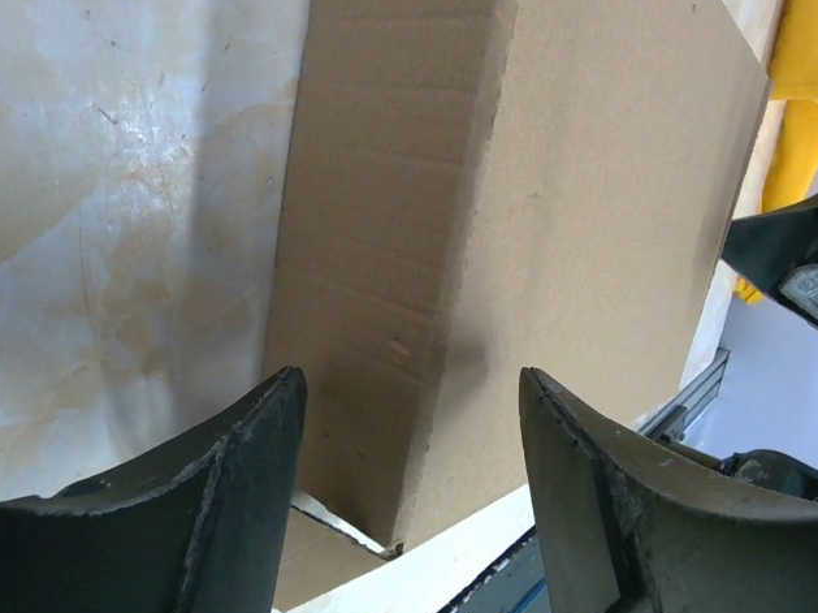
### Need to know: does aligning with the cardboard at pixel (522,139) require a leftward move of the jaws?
No

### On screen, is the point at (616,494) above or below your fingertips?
The point at (616,494) appears below the fingertips in the 2D image.

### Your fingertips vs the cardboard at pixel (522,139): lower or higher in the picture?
The fingertips are lower in the picture.

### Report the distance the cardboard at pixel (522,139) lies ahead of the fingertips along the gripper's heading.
Estimated 3.5 cm.

